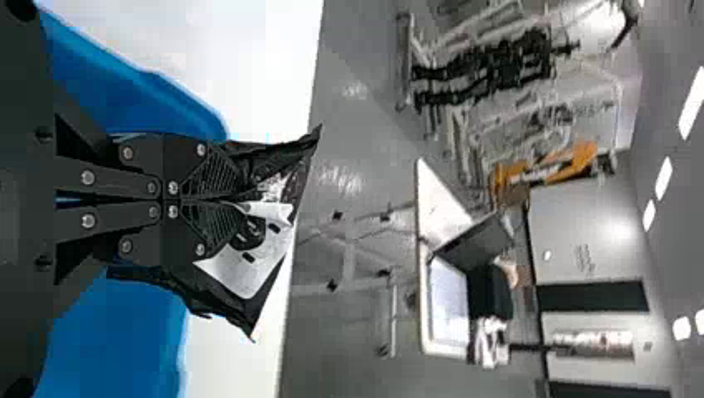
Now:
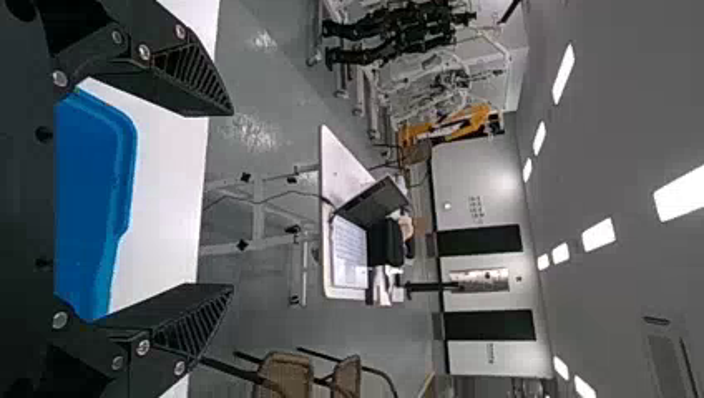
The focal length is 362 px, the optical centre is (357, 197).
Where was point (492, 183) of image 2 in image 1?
[604, 230]
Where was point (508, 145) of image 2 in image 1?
[623, 187]
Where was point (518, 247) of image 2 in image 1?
[644, 307]
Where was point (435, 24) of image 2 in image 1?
[532, 58]
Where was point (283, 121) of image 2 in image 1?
[373, 163]
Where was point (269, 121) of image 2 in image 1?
[360, 162]
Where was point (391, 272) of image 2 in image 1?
[493, 328]
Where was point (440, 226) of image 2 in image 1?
[540, 278]
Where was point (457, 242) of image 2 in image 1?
[562, 298]
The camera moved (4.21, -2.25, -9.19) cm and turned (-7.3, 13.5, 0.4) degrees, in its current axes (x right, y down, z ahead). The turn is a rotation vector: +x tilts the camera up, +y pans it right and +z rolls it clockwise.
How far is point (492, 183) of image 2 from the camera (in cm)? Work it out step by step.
In image 1: (604, 230)
Lens distortion: small
With the camera's turn undone = (604, 230) rotated by (7.3, -13.5, -0.4) degrees = (494, 181)
Parallax in x = 494 - 492 = 2 px, too small to triangulate
Depth by eye ~ 927.5 cm
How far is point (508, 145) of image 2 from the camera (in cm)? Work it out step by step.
In image 1: (623, 187)
Lens distortion: small
With the camera's turn undone = (623, 187) rotated by (7.3, -13.5, -0.4) degrees = (511, 143)
Parallax in x = 511 - 508 = 3 px, too small to triangulate
Depth by eye ~ 914.8 cm
